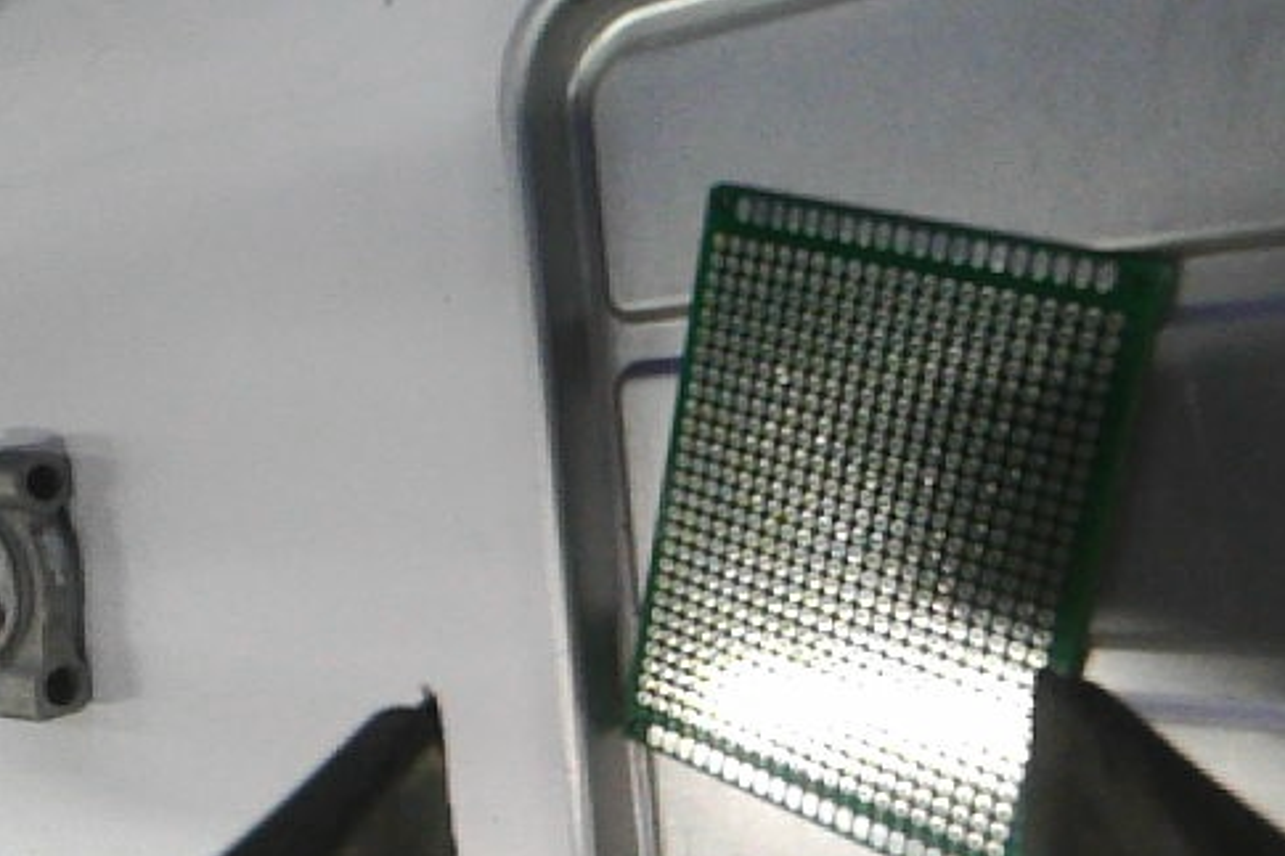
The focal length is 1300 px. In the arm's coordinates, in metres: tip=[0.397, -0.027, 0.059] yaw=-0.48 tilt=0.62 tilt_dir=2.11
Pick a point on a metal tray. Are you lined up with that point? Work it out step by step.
Metal tray: pixel (1262, 54)
Going straight down, the gripper lands at: (957, 672)
Error right in the picture ≈ 0.035 m
Error up in the picture ≈ 0.069 m
Picture right, in the arm's axes = (cos(yaw), sin(yaw)) = (cos(-0.48), sin(-0.48)) = (0.887, -0.462)
Picture up, in the arm's axes = (-sin(yaw), cos(yaw)) = (0.462, 0.887)
Move = error right × picture right + error up × picture up = 0.035 × (0.887, -0.462) + 0.069 × (0.462, 0.887) = (0.063, 0.045) m
Goal = tip + move = (0.397, -0.027) + (0.063, 0.045) = (0.460, 0.018) m
Length of the move = √(0.063² + 0.045²) = 0.077 m
Lined up (within 0.02 m)? 0.077 ≥ 0.02, so no
